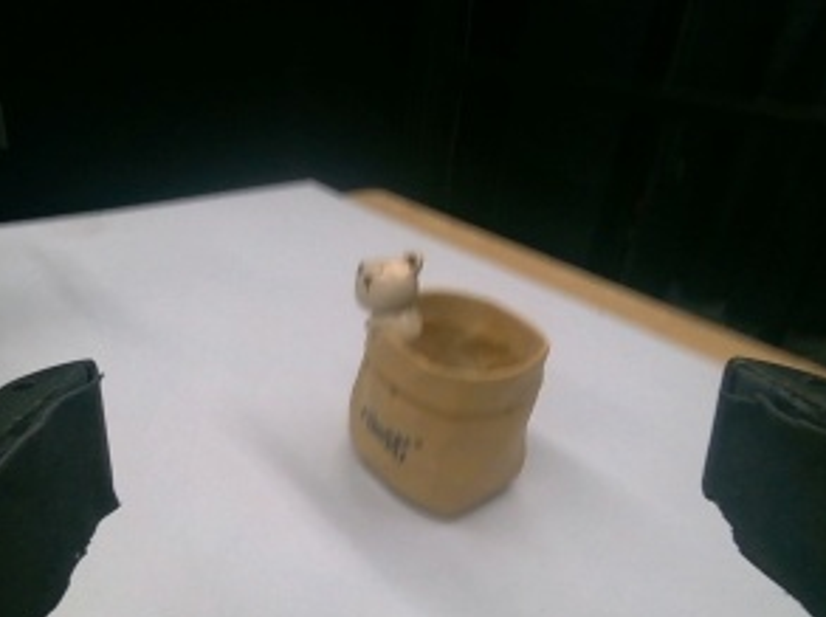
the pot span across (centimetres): 8.0
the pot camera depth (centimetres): 24.2
